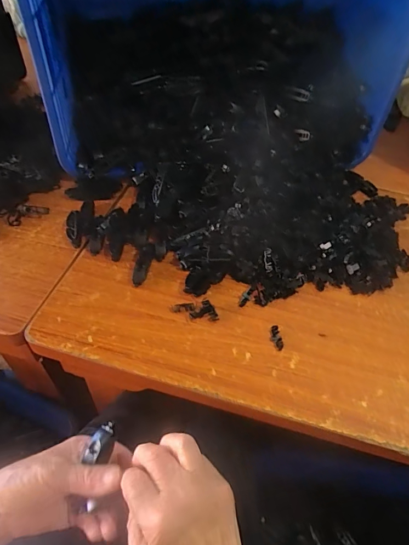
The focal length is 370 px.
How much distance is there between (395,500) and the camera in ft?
2.173

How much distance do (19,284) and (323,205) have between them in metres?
0.482

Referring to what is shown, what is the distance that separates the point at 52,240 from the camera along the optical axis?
0.574 m

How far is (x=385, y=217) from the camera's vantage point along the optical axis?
619mm

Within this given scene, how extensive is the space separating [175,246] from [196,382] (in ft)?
0.700

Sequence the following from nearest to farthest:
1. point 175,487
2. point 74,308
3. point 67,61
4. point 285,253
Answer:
point 175,487 → point 74,308 → point 285,253 → point 67,61

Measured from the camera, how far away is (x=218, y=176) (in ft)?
2.138

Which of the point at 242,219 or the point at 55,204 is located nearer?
the point at 242,219

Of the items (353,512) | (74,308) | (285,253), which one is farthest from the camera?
(353,512)

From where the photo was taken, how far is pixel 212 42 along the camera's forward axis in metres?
0.695

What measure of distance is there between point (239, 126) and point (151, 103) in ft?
0.564

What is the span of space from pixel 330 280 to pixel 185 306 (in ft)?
0.716

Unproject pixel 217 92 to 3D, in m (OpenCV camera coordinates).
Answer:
(0.024, -0.338, 0.698)

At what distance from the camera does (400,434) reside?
1.337 feet

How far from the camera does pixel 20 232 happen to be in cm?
58.4

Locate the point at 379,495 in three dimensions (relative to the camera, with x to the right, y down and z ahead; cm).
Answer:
(31.5, 40.2, 67.0)

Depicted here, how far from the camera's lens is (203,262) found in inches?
21.01

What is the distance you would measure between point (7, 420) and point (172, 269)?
56.5cm

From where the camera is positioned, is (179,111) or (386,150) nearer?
(179,111)

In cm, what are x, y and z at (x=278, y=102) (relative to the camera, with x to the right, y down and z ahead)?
(14.4, -32.9, 71.8)

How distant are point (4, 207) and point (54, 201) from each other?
0.249 feet

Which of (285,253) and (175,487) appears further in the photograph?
(285,253)

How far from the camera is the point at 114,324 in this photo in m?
0.481
